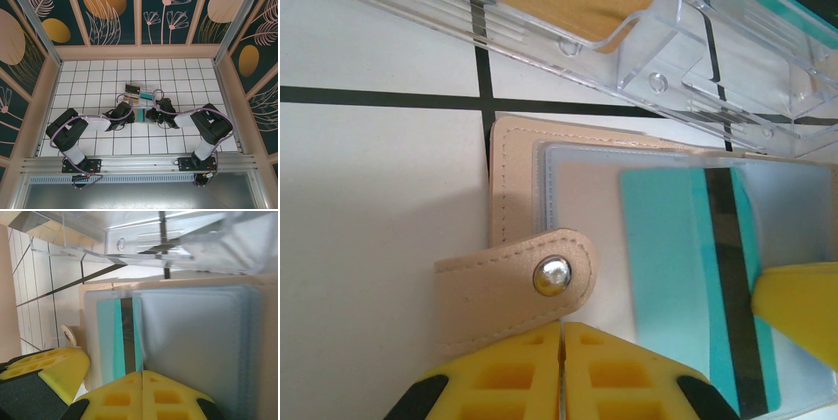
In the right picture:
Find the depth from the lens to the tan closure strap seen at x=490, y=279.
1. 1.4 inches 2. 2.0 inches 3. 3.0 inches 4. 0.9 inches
3
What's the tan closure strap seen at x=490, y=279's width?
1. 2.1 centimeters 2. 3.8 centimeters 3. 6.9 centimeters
1
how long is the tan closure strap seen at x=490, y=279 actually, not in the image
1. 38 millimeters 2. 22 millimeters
1
